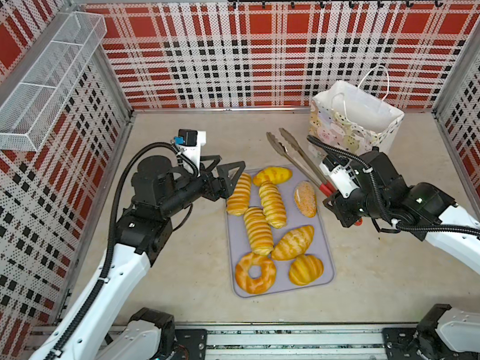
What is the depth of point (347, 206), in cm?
66.9
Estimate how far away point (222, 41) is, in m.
1.056
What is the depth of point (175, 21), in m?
0.997
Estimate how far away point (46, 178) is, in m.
0.838
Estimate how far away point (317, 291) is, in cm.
83.1
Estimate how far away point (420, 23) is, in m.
1.011
